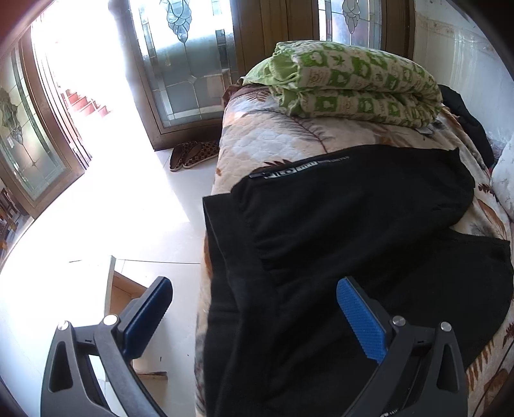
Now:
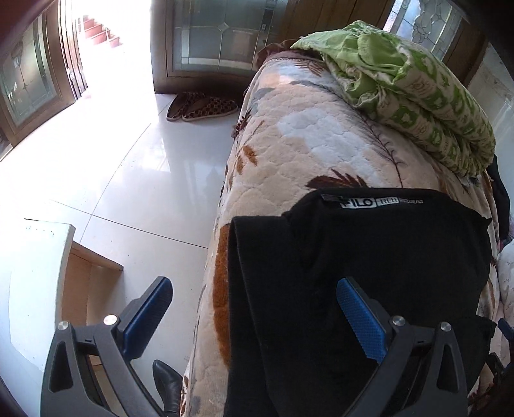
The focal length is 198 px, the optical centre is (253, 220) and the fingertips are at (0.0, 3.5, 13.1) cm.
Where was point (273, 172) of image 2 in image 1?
[229, 176]
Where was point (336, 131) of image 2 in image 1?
[270, 138]
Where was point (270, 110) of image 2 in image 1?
[229, 141]
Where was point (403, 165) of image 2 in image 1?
[329, 139]
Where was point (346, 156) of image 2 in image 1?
[275, 151]
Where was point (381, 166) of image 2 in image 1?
[306, 147]
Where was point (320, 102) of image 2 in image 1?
[261, 123]
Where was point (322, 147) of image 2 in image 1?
[258, 151]
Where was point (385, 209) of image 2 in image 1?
[309, 172]
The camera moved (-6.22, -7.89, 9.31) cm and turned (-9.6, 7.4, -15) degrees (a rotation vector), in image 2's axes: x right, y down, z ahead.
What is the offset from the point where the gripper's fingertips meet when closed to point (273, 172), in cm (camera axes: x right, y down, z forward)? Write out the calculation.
Same point in image 1: (229, 176)
Lens distortion: small
Without the rotation = (229, 176) rotated by (9.6, -7.4, 15) degrees = (218, 130)
Shift in x = 218 − 273 = -55 px
Pixels from centre = 218 − 253 = -35 px
Depth = (focal length × move right − pixels from centre × move ahead) ÷ shift = (198 × (-6.22) − (-35) × 9.31) ÷ (-55) = (-1231.56 − (-325.85)) ÷ (-55) = -905.71 ÷ (-55) = 16.5 cm
Right of the camera = (x − centre x) × depth ÷ focal length = (273 − 253) × 16.5 ÷ 198 = 1.7 cm
Down from the camera = (y − centre y) × depth ÷ focal length = (172 − 220) × 16.5 ÷ 198 = -4.0 cm
Offset = (right, down, depth) − fingertips = (1.7, -4.0, 16.5) − (0.0, 3.5, 13.1) = (1.7, -7.5, 3.4) cm
Would closing now pinch that exact spot? no
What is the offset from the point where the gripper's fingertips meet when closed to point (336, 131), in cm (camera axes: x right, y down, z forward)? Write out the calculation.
Same point in image 1: (270, 138)
Lens distortion: too large to triangulate
Depth ≈ 19.2 cm
Right of the camera ≈ 9.4 cm
Down from the camera ≈ -10.1 cm
Offset = (right, down, depth) − fingertips = (9.4, -10.1, 19.2) − (0.0, 3.5, 13.1) = (9.4, -13.6, 6.1) cm
Would closing now pinch that exact spot? no
